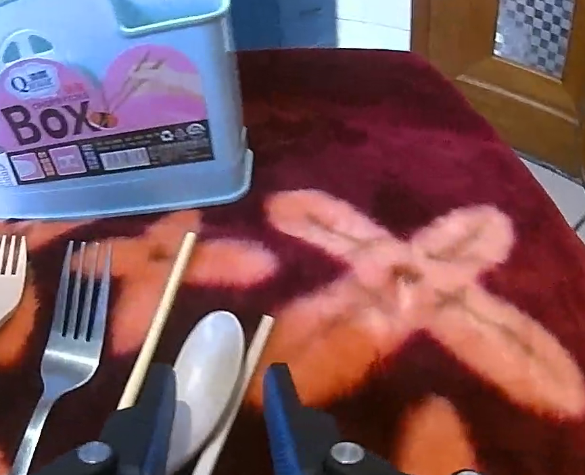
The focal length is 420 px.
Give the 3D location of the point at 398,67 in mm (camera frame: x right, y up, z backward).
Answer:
(117, 180, -408)

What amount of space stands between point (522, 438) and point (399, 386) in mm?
51

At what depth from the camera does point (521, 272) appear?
18.6 centimetres

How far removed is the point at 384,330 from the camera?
0.16 metres

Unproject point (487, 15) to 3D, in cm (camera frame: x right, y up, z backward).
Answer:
(68.1, 74.0, -113.7)

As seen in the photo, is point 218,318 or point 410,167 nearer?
point 218,318

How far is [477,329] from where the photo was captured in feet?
0.51

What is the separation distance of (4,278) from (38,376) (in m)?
0.07

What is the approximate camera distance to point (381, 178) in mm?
249

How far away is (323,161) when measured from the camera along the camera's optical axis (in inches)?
10.40

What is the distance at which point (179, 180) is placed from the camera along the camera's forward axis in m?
0.22

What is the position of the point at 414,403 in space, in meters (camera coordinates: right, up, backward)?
(0.044, -0.055, -0.131)

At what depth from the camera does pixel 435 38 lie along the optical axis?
1.29m

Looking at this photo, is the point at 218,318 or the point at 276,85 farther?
the point at 276,85

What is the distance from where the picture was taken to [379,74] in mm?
388

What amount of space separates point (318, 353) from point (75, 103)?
0.17m

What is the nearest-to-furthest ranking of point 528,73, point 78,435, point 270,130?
point 78,435, point 270,130, point 528,73

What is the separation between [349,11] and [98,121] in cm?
150.1

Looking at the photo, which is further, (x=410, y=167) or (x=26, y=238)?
(x=410, y=167)

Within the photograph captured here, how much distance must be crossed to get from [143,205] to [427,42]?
55.72 inches

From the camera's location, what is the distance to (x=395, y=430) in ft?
0.41

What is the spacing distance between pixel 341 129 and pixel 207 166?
0.396 ft

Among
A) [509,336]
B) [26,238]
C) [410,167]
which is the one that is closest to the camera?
[509,336]
